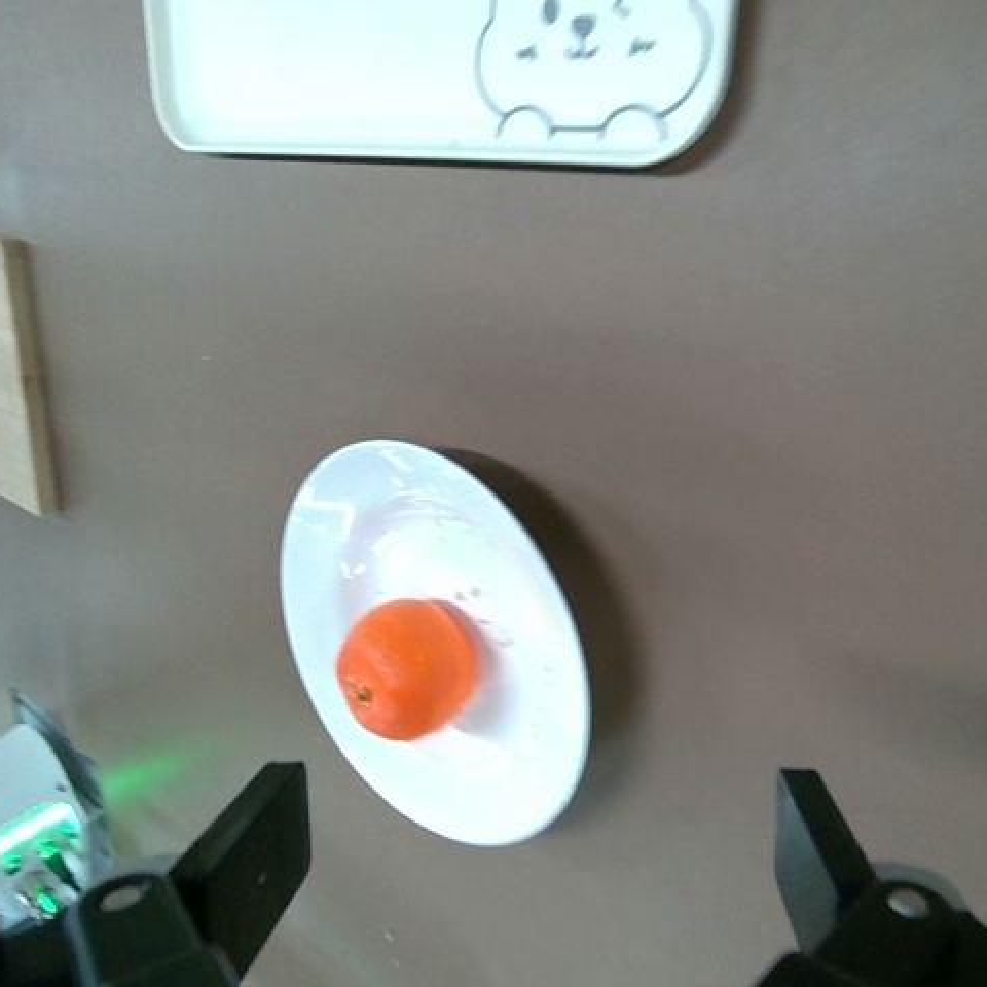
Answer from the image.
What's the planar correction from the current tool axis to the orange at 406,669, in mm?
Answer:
To center the orange at 406,669 on the tool axis, the gripper moves 85 mm left and 53 mm down.
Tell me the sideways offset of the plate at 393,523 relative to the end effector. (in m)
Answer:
0.102 m left to line up with the plate at 393,523.
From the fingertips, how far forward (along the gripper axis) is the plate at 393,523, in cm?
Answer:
About 28.2 cm along the axis.
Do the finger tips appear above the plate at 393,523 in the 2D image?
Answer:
No.
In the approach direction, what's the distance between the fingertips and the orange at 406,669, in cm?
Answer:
Still 22.9 cm.
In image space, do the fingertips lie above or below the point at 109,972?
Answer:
The fingertips appear above the point at 109,972 in the frame.
